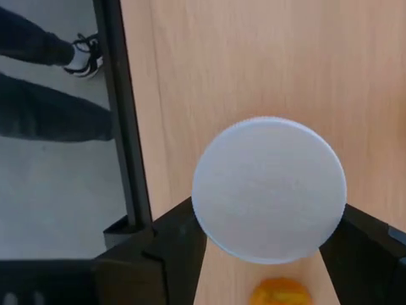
1. How wide must the gripper open to fit around the white-capped bottle at column 270, row 188?
A) 44 mm
B) 85 mm
A
